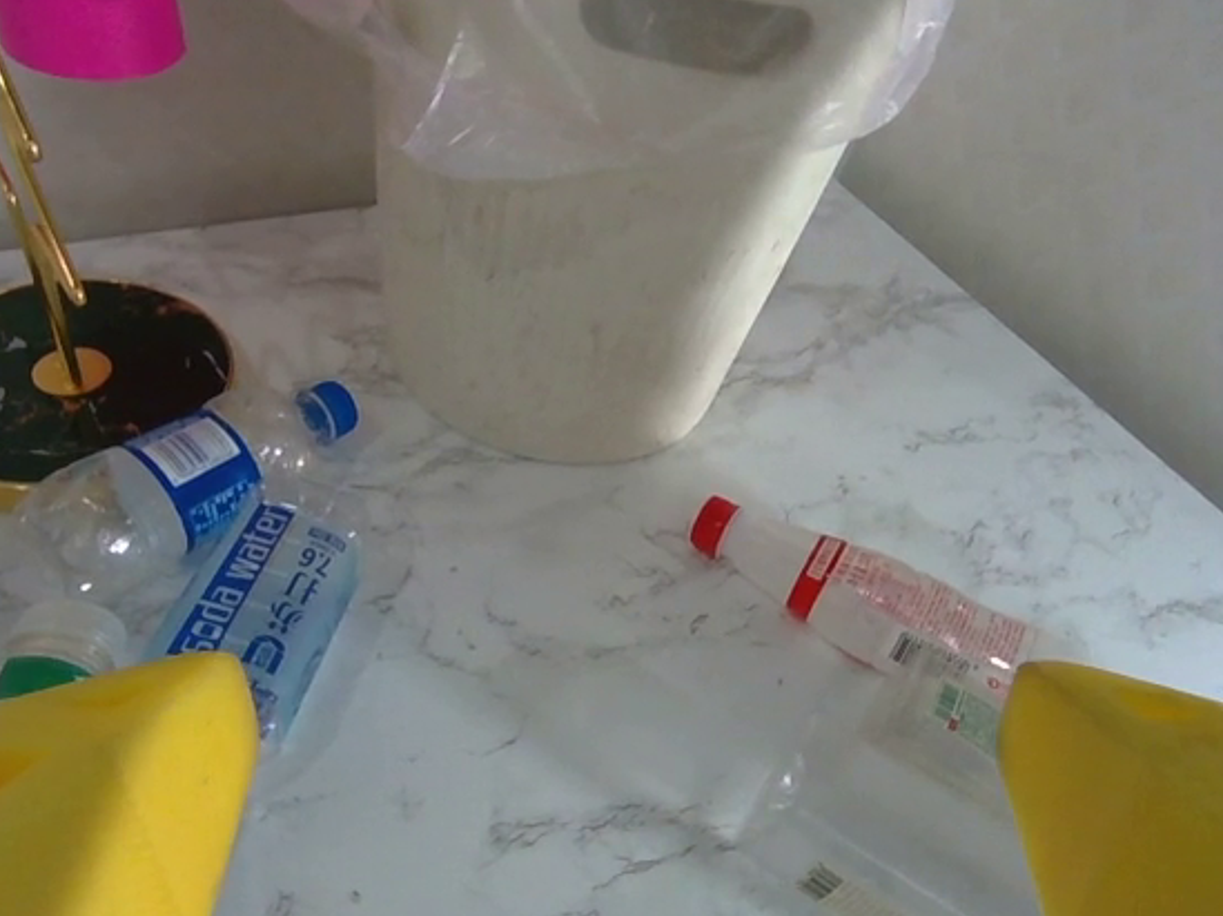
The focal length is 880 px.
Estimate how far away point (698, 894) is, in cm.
35.5
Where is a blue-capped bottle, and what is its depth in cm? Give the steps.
Location: (114, 522)
Opposite edges: (44, 554), (355, 405)
Size in pixels = sqrt((355 - 44)^2 + (554 - 405)^2) = 345 px
True size ≈ 15.4 cm
Depth = focal length * true size / size in pixels = 880 * 15.4 / 345 = 39.3 cm
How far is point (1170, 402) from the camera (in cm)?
68.8
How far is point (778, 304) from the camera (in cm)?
66.6
